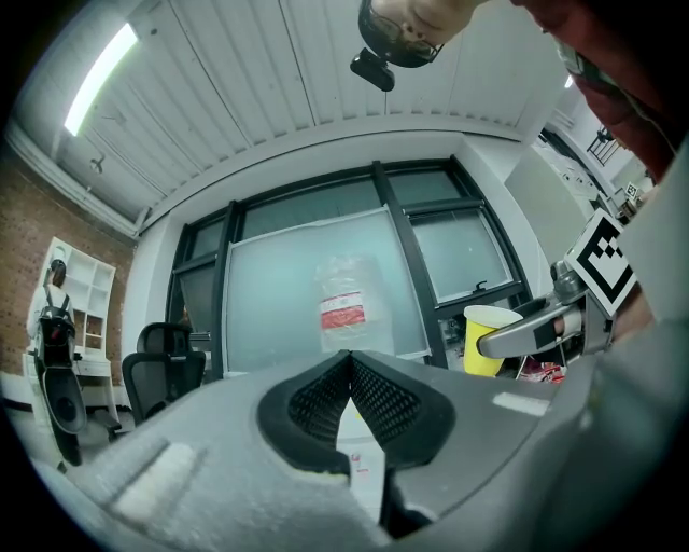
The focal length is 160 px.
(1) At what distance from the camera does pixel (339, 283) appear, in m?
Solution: 0.514 metres.
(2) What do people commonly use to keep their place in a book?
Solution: A bookmark
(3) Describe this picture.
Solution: A fisheye view from a gripper shows its dark jaws in front, a clear plastic item with a red and white label, a yellow cup beside another gripper, a person in glasses at the top, and a room with large dark-framed windows, an office chair and white shelves.
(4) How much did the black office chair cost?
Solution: The photo doesn't show what the chair cost, so I can't tell.
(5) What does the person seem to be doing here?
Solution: Someone seems to be using grippers to handle a clear plastic bag or package with a red and white label.
